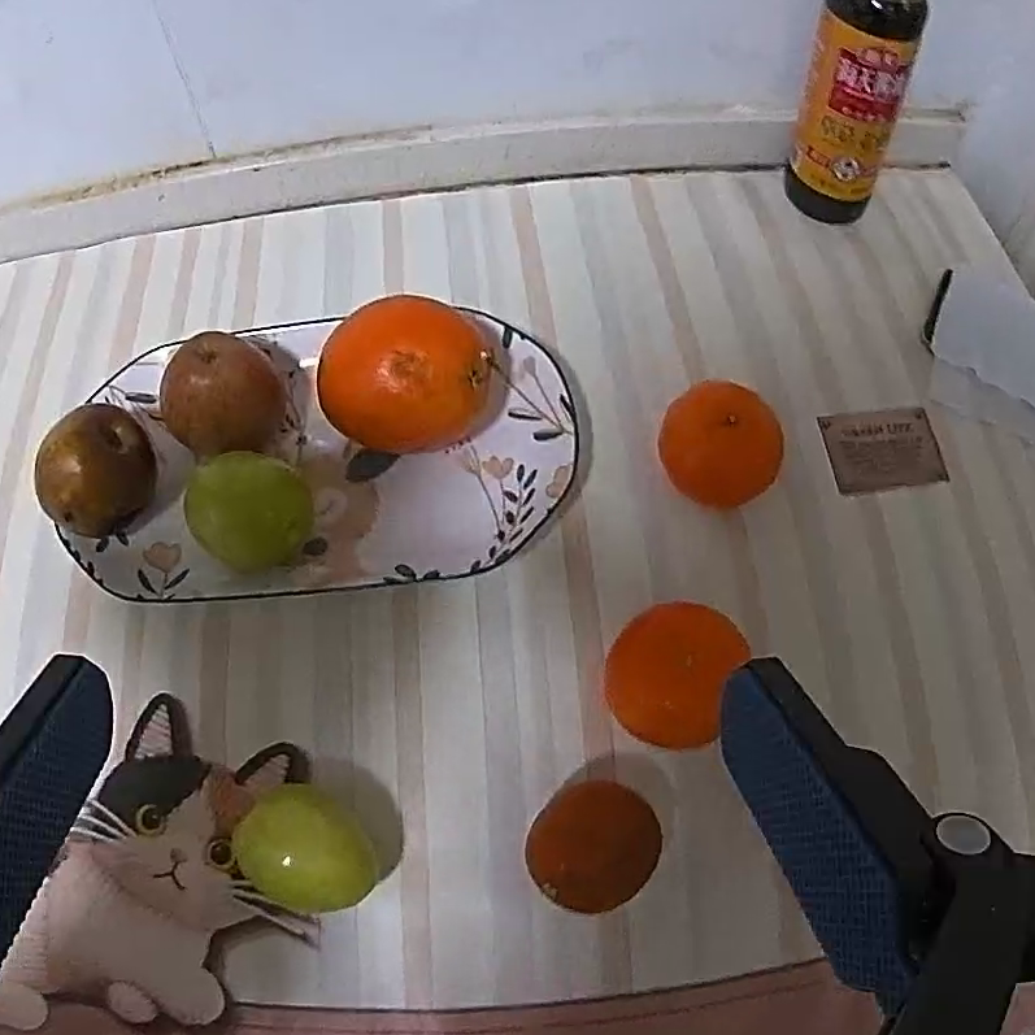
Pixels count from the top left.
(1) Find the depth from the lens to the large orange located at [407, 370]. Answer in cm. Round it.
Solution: 35 centimetres
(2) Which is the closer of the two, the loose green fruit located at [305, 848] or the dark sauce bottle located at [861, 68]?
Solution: the loose green fruit
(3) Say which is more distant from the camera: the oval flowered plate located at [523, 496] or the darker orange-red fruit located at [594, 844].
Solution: the oval flowered plate
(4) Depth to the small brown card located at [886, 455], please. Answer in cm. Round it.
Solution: 38 centimetres
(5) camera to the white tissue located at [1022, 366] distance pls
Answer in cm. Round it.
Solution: 38 centimetres
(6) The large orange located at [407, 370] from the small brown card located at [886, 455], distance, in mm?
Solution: 265 millimetres
